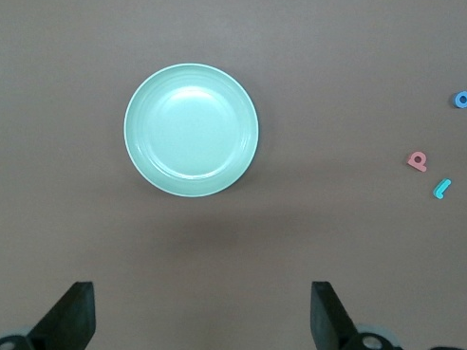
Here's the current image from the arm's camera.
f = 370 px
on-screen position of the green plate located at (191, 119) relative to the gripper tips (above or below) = above
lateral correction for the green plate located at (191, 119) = left
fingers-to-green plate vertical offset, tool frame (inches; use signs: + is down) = -3.0
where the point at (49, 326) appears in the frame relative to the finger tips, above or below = below
